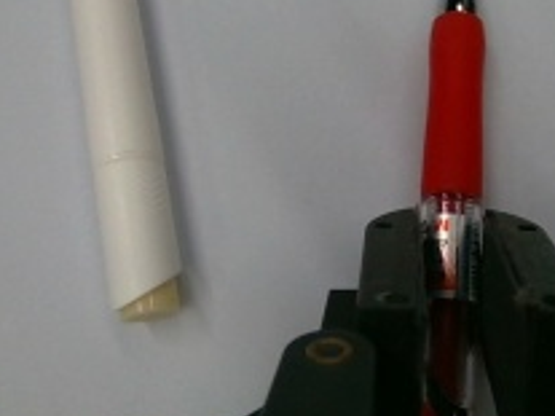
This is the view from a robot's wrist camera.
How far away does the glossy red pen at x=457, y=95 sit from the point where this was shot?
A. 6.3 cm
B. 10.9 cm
B. 10.9 cm
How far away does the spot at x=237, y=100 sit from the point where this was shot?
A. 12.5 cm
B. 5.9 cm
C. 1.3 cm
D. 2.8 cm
A. 12.5 cm
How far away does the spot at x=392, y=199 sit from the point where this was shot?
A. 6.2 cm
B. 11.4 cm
B. 11.4 cm
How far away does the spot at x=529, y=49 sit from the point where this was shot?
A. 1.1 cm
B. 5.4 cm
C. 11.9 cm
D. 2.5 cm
C. 11.9 cm
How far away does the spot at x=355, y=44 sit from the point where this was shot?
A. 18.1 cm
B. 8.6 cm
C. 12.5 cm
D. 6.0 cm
C. 12.5 cm
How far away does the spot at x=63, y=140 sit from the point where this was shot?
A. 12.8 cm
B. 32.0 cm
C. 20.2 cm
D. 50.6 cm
A. 12.8 cm
